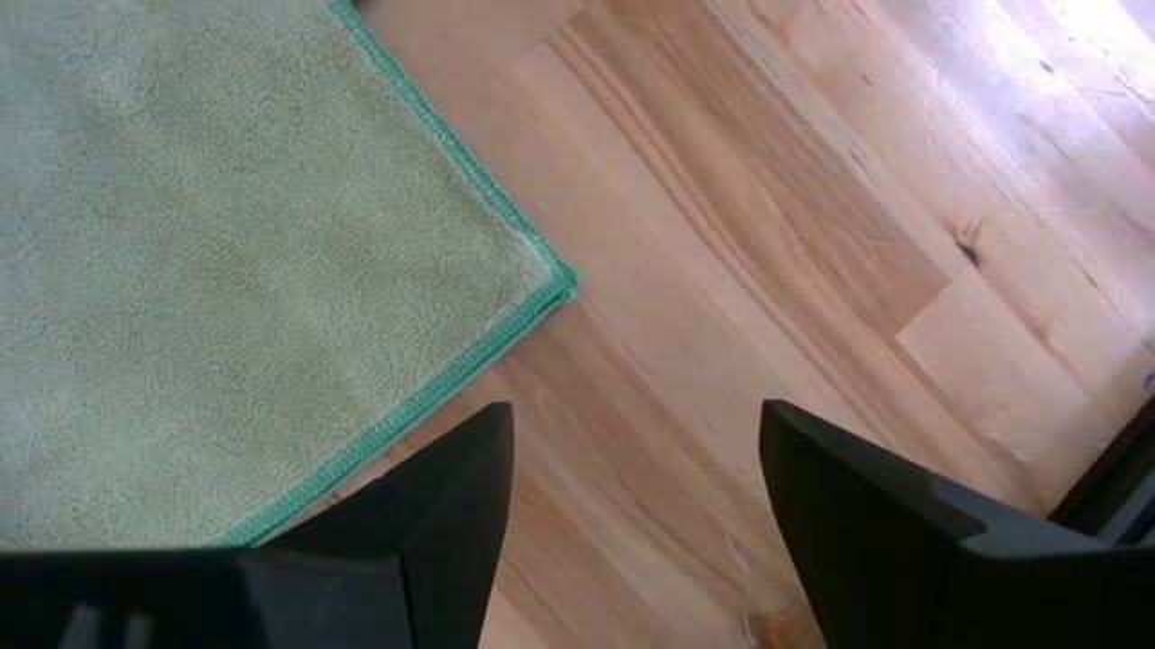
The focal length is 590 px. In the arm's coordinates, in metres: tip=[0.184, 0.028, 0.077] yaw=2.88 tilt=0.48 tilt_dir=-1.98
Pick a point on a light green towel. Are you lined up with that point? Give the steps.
Light green towel: pixel (278, 269)
Spot straight below the gripper: (599, 412)
Offset right in the image ≈ -0.107 m
Offset up in the image ≈ 0.047 m
Image right, in the arm's axes = (cos(yaw), sin(yaw)) = (cos(2.88), sin(2.88)) = (-0.966, 0.259)
Image up, in the arm's axes = (-sin(yaw), cos(yaw)) = (-0.259, -0.966)
Move = offset right × image right + offset up × image up = -0.107 × (-0.966, 0.259) + 0.047 × (-0.259, -0.966) = (0.091, -0.073) m
Target = tip + move = (0.184, 0.028) + (0.091, -0.073) = (0.275, -0.045) m
Length of the move = √(0.091² + (-0.073)²) = 0.117 m
Lined up (within 0.02 m)? 0.117 ≥ 0.02, so no
